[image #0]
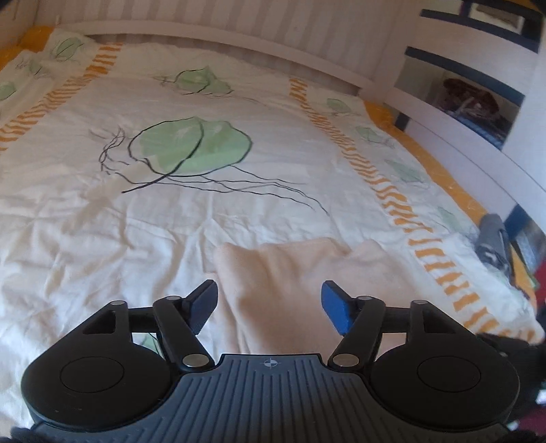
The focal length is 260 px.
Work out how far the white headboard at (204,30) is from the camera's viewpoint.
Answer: Around 83.8 cm.
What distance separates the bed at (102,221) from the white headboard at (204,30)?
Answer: Somewhere around 105.2 cm.
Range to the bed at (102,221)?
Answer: The camera is 24.0 cm from the bed at (102,221).
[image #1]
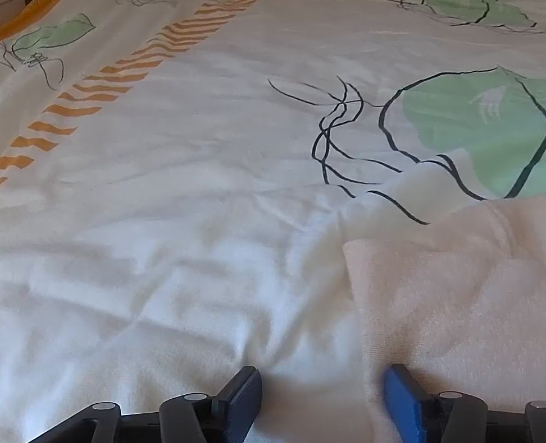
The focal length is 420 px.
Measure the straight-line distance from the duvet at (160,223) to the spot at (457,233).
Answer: They're about 15.2 cm apart.
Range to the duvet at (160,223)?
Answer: 21.9 cm, roughly.
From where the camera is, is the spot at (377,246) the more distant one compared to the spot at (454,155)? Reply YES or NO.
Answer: NO
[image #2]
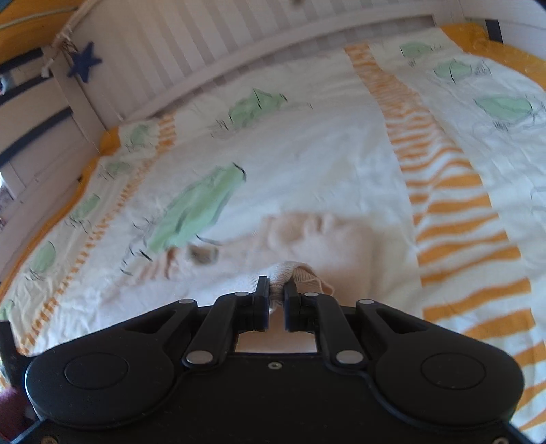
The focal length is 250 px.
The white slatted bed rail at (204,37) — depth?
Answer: I'd say 89.1 cm.
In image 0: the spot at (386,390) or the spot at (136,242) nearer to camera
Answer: Looks like the spot at (386,390).
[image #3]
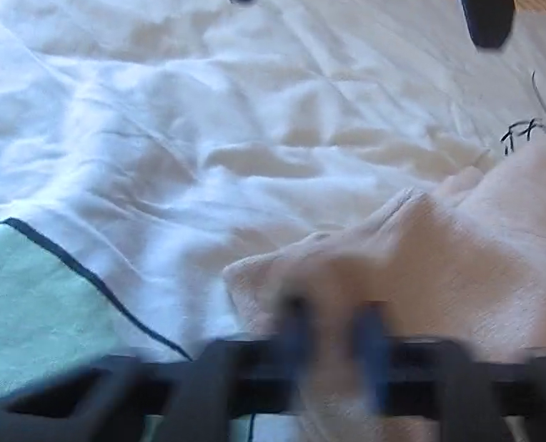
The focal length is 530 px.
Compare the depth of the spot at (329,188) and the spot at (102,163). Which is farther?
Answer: Probably the spot at (329,188).
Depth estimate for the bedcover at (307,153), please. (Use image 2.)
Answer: About 42.9 cm.
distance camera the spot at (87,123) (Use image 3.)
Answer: Its depth is about 20.9 cm.
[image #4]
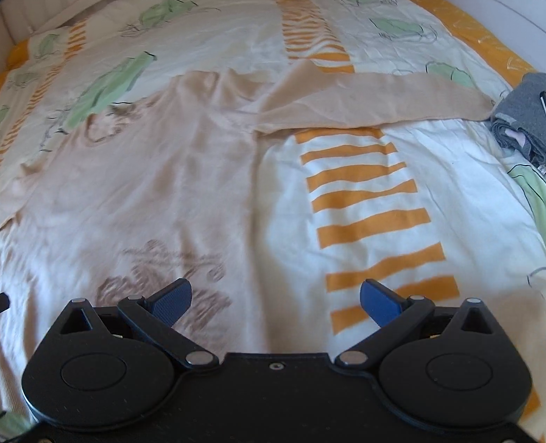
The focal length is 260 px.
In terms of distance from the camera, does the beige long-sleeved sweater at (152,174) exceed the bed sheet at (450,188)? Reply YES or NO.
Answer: YES
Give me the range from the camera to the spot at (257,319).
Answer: Its depth is about 17.0 cm.
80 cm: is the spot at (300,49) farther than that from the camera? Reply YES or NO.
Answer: NO
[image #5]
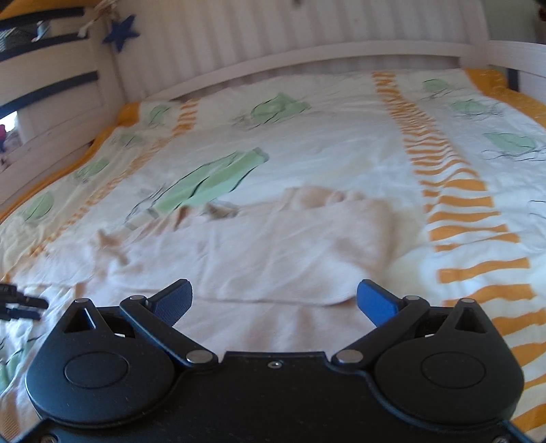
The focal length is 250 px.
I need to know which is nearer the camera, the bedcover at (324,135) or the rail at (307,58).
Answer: That's the bedcover.
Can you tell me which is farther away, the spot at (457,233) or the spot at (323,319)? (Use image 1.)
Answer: The farther one is the spot at (457,233).
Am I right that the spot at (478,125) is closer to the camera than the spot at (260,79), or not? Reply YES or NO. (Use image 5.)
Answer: YES
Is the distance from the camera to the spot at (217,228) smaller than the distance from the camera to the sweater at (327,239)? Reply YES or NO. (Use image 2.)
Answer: NO
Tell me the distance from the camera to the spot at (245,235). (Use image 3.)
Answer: Roughly 20.4 cm.
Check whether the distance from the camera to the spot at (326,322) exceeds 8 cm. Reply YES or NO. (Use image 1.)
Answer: YES
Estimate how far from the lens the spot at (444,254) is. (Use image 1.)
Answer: Looks like 16.5 cm.
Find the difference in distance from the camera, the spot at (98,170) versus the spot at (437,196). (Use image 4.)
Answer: My estimate is 7.2 cm.
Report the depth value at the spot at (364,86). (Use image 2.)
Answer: I'd estimate 61.6 cm.
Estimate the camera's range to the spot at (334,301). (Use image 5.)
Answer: That's 18.3 cm.
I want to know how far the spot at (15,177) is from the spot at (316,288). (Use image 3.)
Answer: Somewhere around 11.8 cm.
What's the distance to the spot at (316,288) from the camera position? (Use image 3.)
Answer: Roughly 13.8 cm.
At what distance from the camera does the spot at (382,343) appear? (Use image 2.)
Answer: 6.1 cm from the camera.
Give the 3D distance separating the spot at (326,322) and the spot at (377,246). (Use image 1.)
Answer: Estimated: 4.0 cm.
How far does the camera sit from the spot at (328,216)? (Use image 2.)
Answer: That's 27.2 cm.
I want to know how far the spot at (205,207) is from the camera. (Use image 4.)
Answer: Depth: 22.2 cm.
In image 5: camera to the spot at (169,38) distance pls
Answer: It's roughly 98.5 cm from the lens.
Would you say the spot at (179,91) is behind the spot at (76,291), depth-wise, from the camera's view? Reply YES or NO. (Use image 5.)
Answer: YES
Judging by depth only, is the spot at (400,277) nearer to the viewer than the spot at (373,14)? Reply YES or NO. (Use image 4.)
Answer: YES
